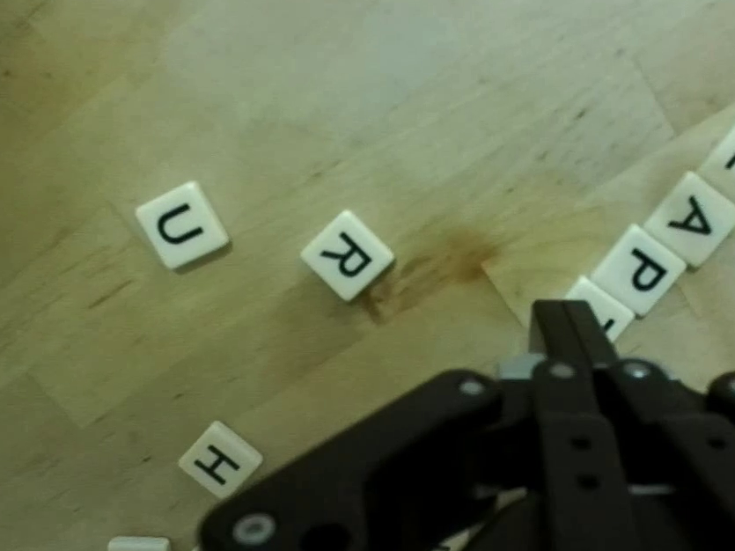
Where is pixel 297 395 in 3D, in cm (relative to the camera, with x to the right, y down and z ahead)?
(-2.0, 3.5, 19.4)

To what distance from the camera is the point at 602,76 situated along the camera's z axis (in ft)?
0.51

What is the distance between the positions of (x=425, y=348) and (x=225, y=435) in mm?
65

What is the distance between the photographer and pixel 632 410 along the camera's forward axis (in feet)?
0.36

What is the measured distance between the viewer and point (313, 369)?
0.625 feet

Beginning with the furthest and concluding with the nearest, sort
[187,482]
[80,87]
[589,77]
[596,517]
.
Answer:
[187,482] > [80,87] > [589,77] > [596,517]

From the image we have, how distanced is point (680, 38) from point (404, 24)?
0.223ft

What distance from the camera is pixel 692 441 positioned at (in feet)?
0.30

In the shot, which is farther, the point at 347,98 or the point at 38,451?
the point at 38,451

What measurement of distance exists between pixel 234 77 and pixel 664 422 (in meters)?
0.13

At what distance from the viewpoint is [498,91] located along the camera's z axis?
6.34 inches

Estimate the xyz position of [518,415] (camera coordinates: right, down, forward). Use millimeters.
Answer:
(29, 27, 120)

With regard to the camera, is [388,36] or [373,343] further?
[373,343]

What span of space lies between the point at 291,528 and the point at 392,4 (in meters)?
0.12

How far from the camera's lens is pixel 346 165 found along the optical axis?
17.2 centimetres

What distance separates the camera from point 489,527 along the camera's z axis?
0.290 feet

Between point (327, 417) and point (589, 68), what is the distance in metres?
0.12

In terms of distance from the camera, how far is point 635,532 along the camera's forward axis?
0.07 m

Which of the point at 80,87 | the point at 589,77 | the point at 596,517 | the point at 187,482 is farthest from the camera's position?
the point at 187,482

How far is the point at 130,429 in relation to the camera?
0.673 feet

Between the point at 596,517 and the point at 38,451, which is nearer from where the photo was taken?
the point at 596,517

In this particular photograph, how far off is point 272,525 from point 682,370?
13.3 centimetres

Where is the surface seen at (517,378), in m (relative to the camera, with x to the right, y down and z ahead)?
(0.031, 0.022, 0.133)
